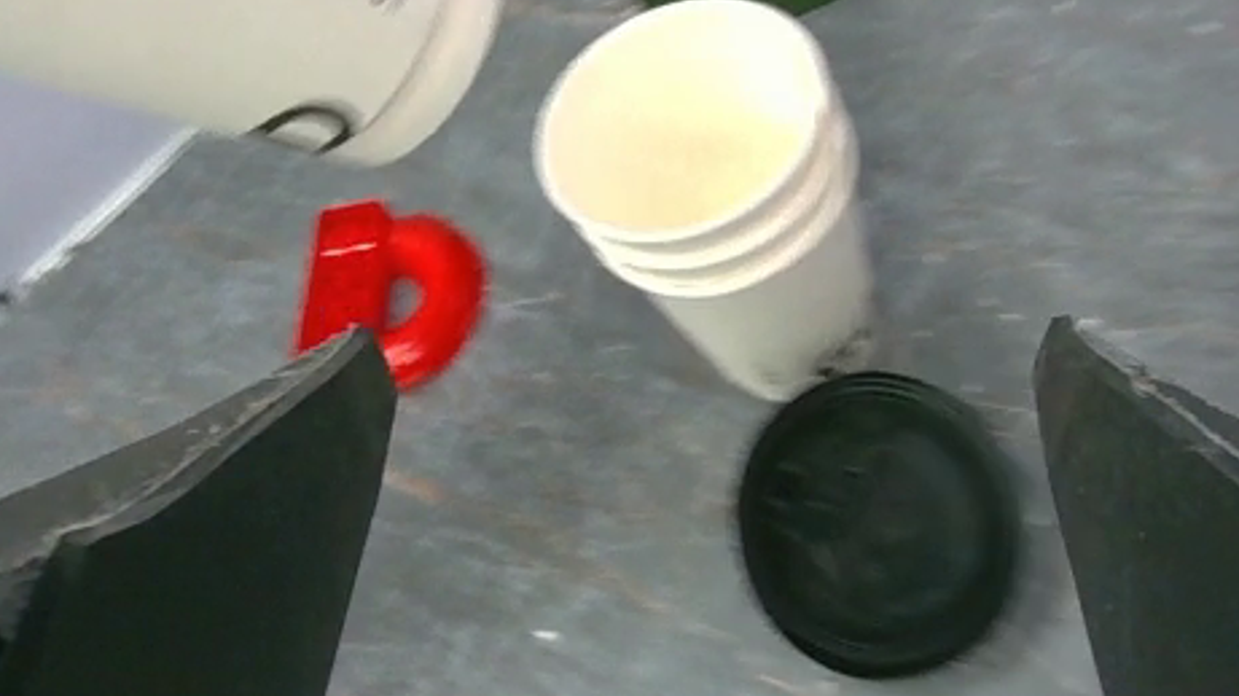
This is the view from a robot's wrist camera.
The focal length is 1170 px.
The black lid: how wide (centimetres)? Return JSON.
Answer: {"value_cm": 8.8}
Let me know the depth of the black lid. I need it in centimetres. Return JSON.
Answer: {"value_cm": 38.0}
